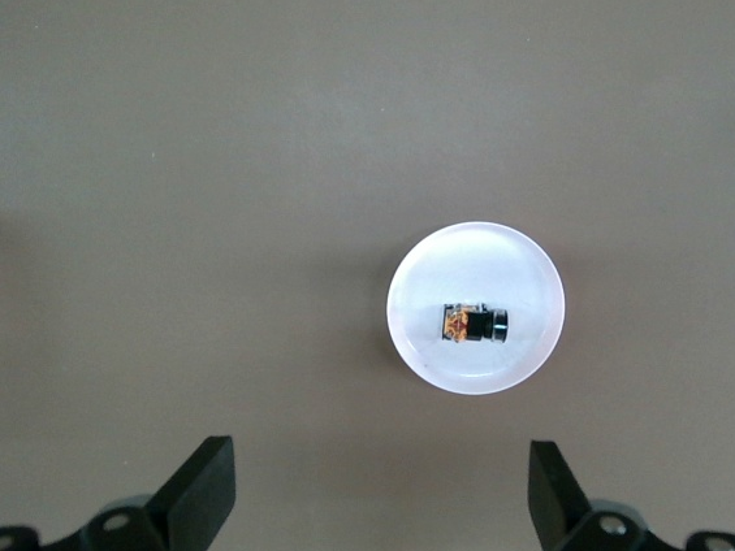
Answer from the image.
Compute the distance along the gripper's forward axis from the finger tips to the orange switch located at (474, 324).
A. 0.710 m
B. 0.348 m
B.
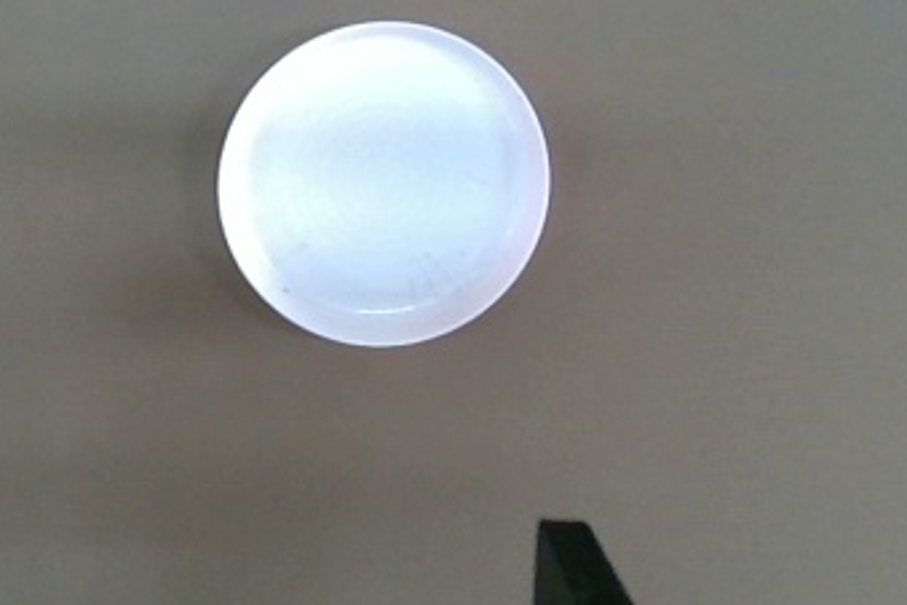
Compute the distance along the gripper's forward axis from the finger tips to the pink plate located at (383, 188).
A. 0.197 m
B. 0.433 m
B.
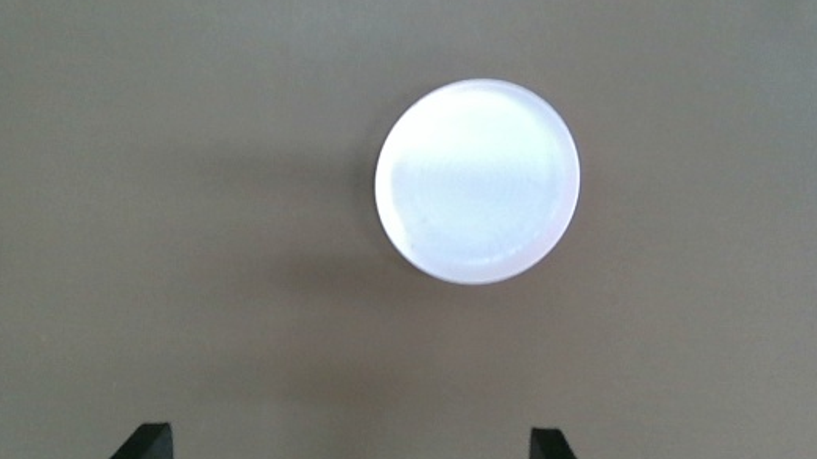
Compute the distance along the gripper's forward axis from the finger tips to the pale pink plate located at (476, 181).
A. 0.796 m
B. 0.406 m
B.
